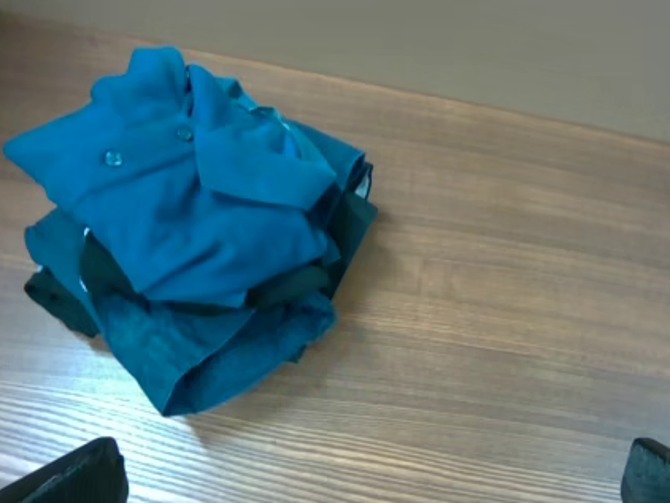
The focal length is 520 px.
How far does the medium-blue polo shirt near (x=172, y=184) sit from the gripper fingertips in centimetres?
35.1

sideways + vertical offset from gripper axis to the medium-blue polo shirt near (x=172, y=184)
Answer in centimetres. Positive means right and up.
[-15.7, -3.3]

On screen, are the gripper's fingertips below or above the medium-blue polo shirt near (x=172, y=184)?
below

